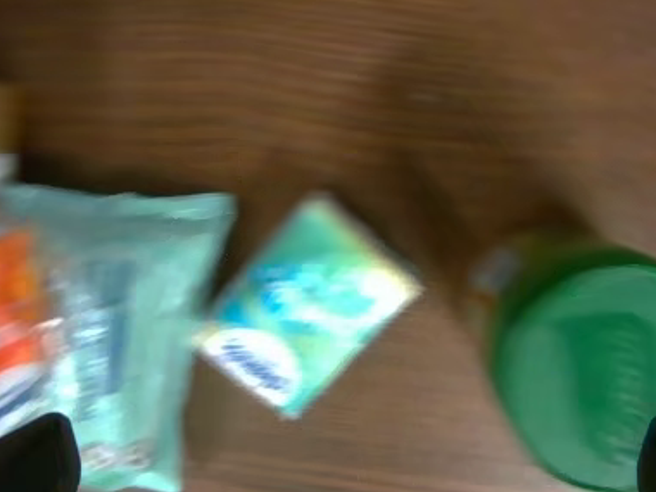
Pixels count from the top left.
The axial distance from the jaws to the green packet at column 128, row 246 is 12cm.
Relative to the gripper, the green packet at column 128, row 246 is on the left.
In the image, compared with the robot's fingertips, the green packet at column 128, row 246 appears higher.
